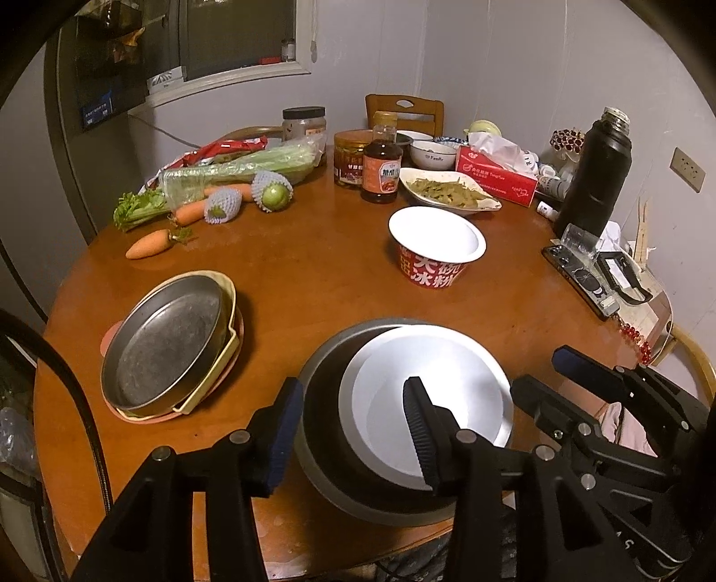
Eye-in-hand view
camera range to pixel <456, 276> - 28.2cm.
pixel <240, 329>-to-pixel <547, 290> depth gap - 9.5cm.
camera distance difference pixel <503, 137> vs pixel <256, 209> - 42.0cm.
